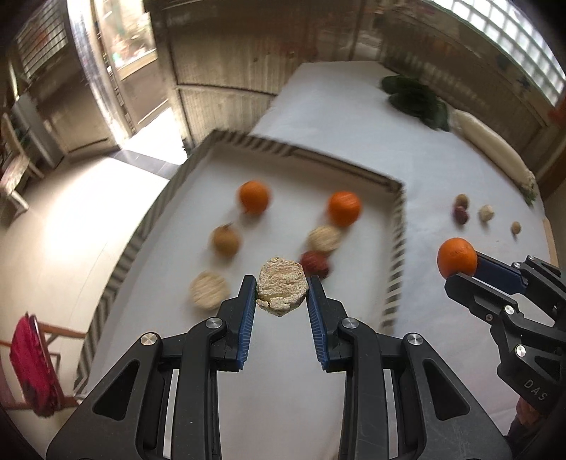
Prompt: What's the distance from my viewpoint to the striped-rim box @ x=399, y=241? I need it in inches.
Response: It's 6.9in away.

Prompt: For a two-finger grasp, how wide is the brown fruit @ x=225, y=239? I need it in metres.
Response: 0.025m, roughly.

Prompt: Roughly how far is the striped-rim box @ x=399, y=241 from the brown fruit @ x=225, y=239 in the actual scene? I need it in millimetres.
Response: The distance is about 151mm.

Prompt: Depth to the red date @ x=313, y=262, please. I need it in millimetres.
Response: I'd say 178mm.

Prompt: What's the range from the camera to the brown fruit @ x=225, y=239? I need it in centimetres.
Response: Its depth is about 17.4cm.

